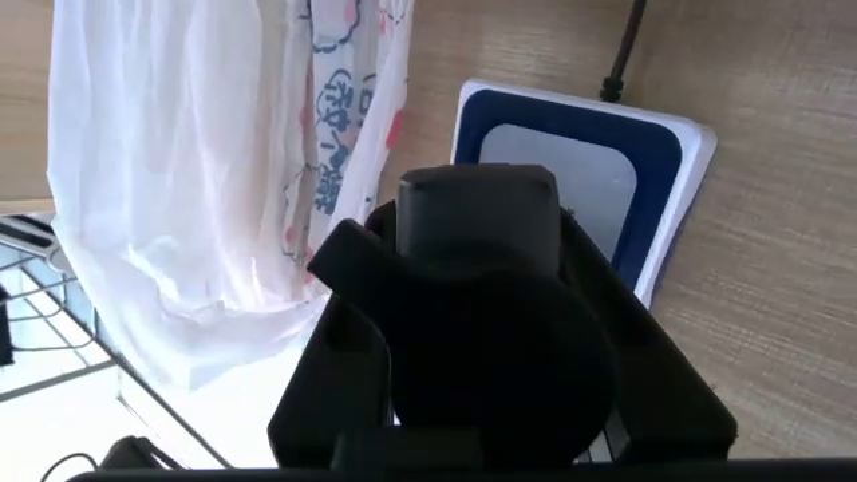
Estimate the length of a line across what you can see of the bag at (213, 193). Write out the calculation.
Physical size ≈ 18.9 cm
Edges: (52, 193), (374, 193)
Size in the image = 374 - 52 = 322 px
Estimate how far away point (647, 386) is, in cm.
7.4
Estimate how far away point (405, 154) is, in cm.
28.8
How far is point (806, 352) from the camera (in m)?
0.18
